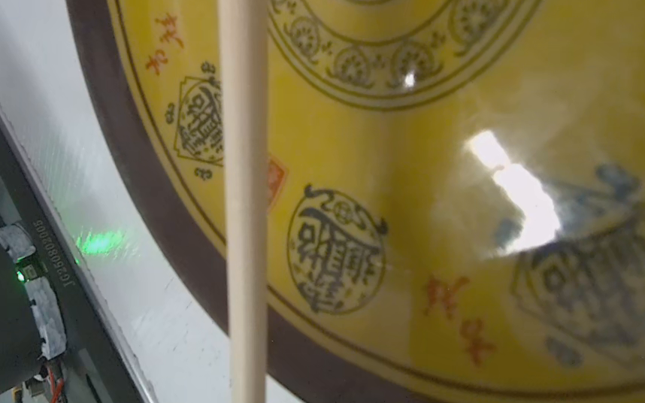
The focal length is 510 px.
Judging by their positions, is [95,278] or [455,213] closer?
[455,213]

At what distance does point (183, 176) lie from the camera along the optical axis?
0.111 metres

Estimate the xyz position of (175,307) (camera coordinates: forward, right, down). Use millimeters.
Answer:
(154, -46, 31)

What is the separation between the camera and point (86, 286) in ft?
0.633

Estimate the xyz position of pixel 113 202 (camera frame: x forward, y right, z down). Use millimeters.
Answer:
(160, -70, 1)

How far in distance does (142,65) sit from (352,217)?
2.29 inches

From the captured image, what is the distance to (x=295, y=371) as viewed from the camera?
9.8cm

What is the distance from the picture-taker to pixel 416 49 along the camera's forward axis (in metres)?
0.079

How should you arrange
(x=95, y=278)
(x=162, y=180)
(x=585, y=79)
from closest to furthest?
(x=585, y=79) → (x=162, y=180) → (x=95, y=278)

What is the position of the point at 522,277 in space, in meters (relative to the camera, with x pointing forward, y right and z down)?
(0.080, 0.027, 0.009)

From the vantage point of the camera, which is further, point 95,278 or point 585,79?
point 95,278

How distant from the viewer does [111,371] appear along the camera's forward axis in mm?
188

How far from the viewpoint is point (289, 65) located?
0.093m

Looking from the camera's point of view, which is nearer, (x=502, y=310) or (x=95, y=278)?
(x=502, y=310)

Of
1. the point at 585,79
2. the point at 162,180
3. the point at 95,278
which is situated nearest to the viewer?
the point at 585,79

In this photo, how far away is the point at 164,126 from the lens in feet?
0.364

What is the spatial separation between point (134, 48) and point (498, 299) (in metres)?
0.086

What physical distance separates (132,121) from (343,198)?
54 mm

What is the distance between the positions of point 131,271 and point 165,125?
73 millimetres

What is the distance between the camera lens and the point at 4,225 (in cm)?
20.4

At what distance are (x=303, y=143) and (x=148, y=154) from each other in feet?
0.133

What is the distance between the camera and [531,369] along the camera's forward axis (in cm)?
7.9
